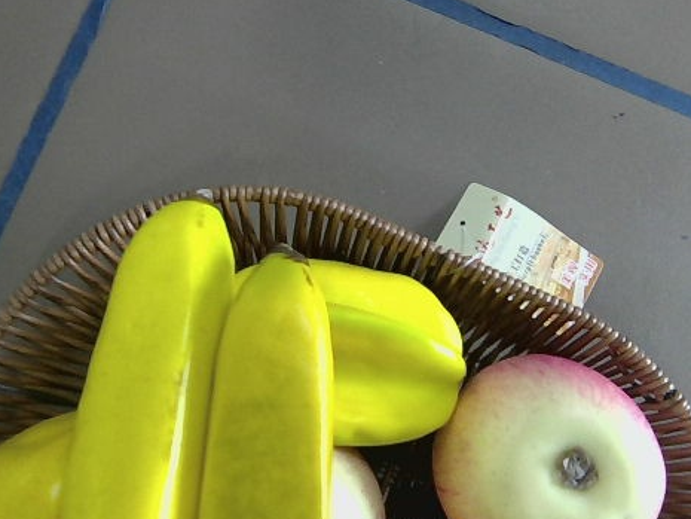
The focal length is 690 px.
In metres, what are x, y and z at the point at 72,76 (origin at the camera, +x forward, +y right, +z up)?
(0.315, -0.125, 0.084)

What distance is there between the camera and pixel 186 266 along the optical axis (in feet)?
0.715

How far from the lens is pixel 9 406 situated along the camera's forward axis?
0.274 metres

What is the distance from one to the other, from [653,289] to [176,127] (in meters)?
0.233

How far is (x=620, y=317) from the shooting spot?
0.317 meters

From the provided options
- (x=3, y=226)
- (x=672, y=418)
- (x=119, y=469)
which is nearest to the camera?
(x=119, y=469)

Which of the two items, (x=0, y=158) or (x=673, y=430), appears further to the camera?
(x=0, y=158)

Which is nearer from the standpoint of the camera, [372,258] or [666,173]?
[372,258]

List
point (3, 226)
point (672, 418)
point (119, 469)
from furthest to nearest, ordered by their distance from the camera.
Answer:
point (3, 226)
point (672, 418)
point (119, 469)

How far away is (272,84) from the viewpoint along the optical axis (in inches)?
12.54

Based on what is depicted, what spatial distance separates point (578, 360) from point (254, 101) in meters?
0.183

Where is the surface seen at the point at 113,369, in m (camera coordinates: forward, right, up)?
(0.206, -0.069, -0.033)

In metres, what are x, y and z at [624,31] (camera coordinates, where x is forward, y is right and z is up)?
(0.327, 0.134, 0.109)

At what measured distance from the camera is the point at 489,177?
0.320 m

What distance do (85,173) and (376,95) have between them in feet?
0.452

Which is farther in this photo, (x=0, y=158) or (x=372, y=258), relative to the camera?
(x=0, y=158)

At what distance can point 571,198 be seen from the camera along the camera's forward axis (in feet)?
1.051

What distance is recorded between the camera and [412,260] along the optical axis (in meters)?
0.275

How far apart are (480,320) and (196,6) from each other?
0.635 feet

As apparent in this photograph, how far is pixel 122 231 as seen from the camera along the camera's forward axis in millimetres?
268

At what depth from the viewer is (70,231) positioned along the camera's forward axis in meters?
0.310

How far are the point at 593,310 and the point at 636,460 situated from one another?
95 mm

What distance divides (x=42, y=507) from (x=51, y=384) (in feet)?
0.253
